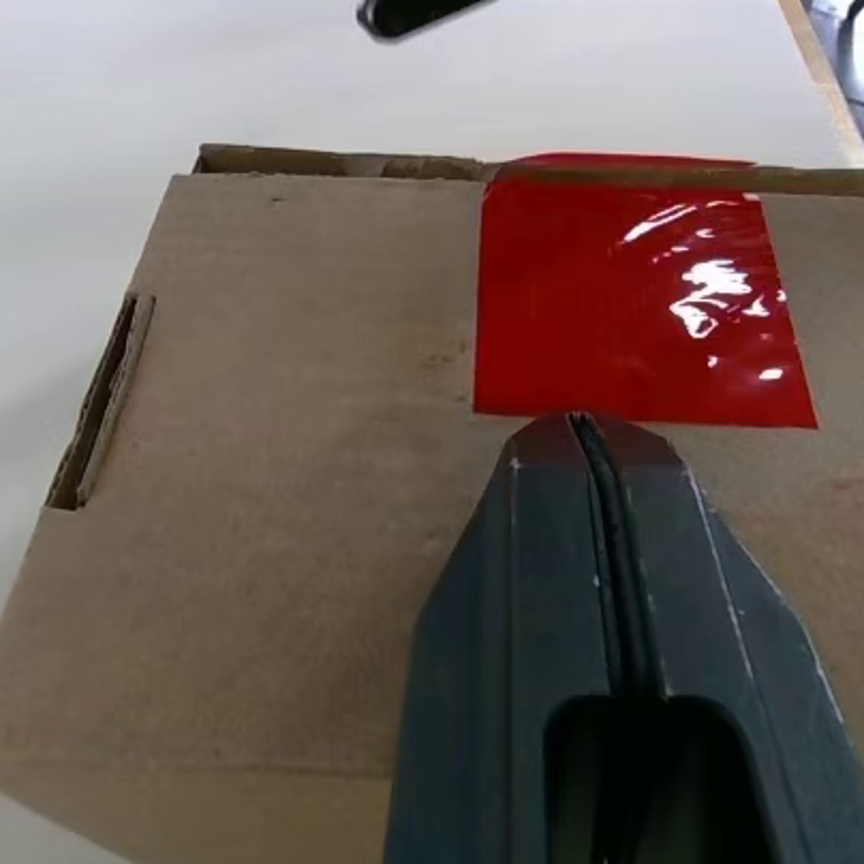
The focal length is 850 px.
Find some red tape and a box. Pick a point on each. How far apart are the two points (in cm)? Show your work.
Red tape: at (640, 313), depth ≈ 12.1 cm
Box: at (349, 516), depth ≈ 9.7 cm
Offset across the image ≈ 4.5 cm
Depth offset = 12.1 − 9.7 = 2.4 cm
Distance = √(offset across the image² + depth offset²) = √(4.5² + 2.4²) = 5.1 cm
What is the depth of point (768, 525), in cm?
9.9
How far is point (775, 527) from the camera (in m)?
0.099
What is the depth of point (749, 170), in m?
0.141
